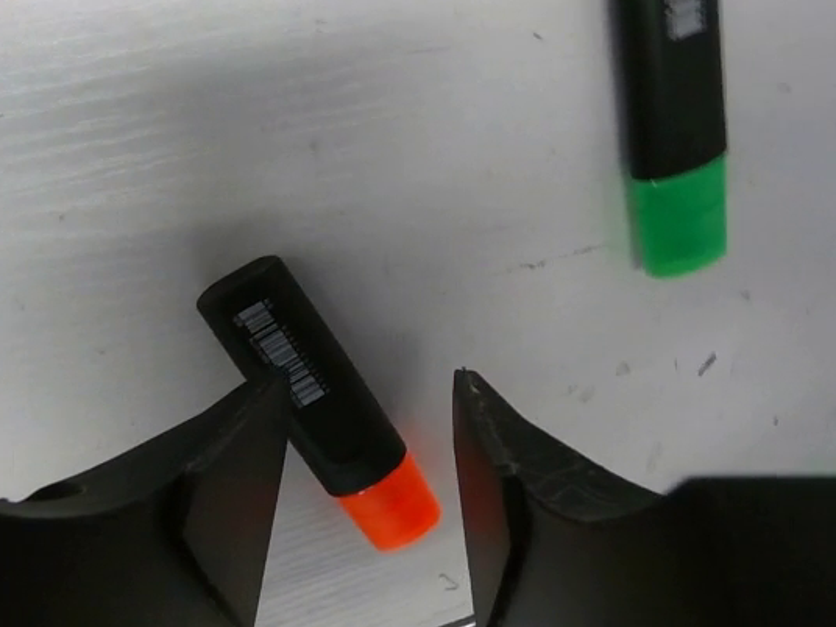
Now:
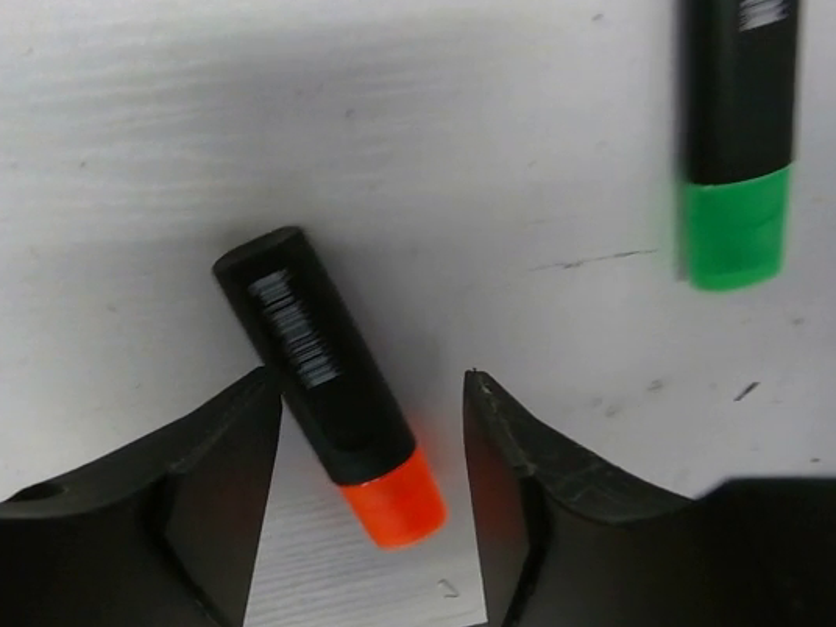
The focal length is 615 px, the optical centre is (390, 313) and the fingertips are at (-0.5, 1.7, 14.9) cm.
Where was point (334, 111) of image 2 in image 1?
[299, 143]
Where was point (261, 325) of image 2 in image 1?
[248, 352]
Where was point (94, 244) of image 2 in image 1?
[79, 288]
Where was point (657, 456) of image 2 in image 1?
[631, 434]
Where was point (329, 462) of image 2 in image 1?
[324, 475]
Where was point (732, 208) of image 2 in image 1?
[677, 198]
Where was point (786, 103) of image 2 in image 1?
[715, 98]
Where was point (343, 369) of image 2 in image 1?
[331, 387]
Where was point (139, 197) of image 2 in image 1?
[119, 242]
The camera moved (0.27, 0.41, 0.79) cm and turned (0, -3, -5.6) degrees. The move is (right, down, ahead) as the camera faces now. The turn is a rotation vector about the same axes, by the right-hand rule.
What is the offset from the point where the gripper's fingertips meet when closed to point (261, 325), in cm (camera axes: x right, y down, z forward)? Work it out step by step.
Match in image 1: (248, 352)
Lens distortion: small
Without the rotation = (248, 352) rotated by (0, 3, 5.6) degrees = (278, 339)
Parallax in x = 278 - 261 = 17 px
Pixels from centre = 278 - 390 = -112 px
Depth = (focal length × move right - pixels from centre × move ahead) / parallax = (615 × 0.27 - (-112) × 0.79) / 17 = (166.05 - (-88.48)) / 17 = 254.53 / 17 = 15.0 cm
Right of the camera = (x - centre x) × depth / focal length = (261 - 390) × 15.0 / 615 = -3.1 cm
Down from the camera = (y - centre y) × depth / focal length = (325 - 313) × 15.0 / 615 = 0.3 cm
From the fingertips = (right, down, depth) - fingertips = (-3.1, 0.3, 15.0) - (-0.5, 1.7, 14.9) = (-2.6, -1.4, 0.1) cm
Between the fingers? maybe
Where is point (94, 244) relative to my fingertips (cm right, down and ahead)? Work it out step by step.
Match in image 1: (79, 288)
Lens distortion: small
Without the rotation = (79, 288) rotated by (0, 3, 5.6) degrees = (122, 261)
Parallax in x = 122 - 94 = 28 px
Pixels from centre = 122 - 390 = -268 px
Depth = (focal length × move right - pixels from centre × move ahead) / parallax = (615 × 0.27 - (-268) × 0.79) / 28 = (166.05 - (-211.72)) / 28 = 377.77 / 28 = 13.5 cm
Right of the camera = (x - centre x) × depth / focal length = (94 - 390) × 13.5 / 615 = -6.5 cm
Down from the camera = (y - centre y) × depth / focal length = (244 - 313) × 13.5 / 615 = -1.5 cm
From the fingertips = (right, down, depth) - fingertips = (-6.5, -1.5, 13.5) - (-0.5, 1.7, 14.9) = (-6.0, -3.2, -1.4) cm
Between the fingers? no
